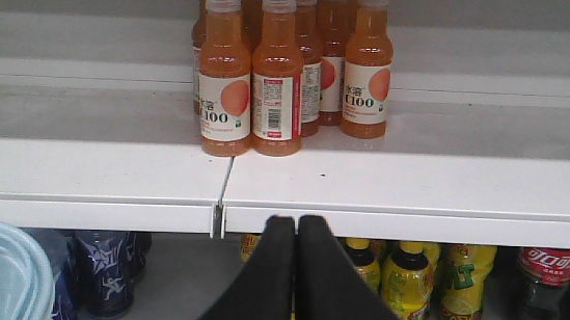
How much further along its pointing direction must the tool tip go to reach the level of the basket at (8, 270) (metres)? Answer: Still 0.171 m.
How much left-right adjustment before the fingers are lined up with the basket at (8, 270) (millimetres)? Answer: 178 mm to the left to line up with the basket at (8, 270).
